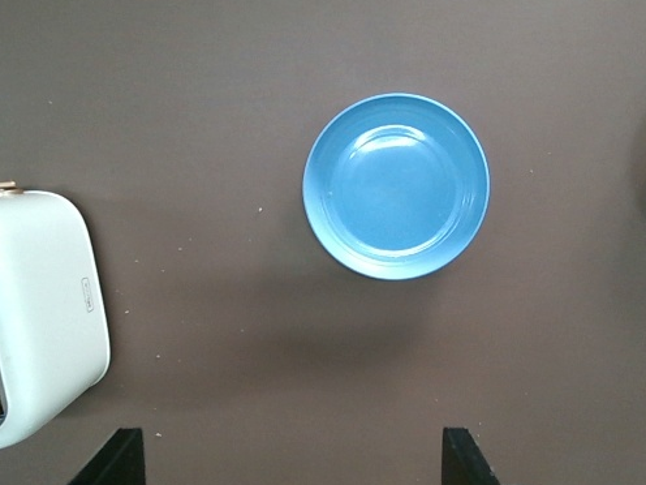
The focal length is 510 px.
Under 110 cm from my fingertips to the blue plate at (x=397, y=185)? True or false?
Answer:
True
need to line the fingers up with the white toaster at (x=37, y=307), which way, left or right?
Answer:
left
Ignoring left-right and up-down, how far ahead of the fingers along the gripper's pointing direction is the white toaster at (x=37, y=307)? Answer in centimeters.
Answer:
28.8
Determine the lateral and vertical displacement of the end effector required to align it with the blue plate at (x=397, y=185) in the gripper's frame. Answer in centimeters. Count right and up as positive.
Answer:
(8.7, 9.4)
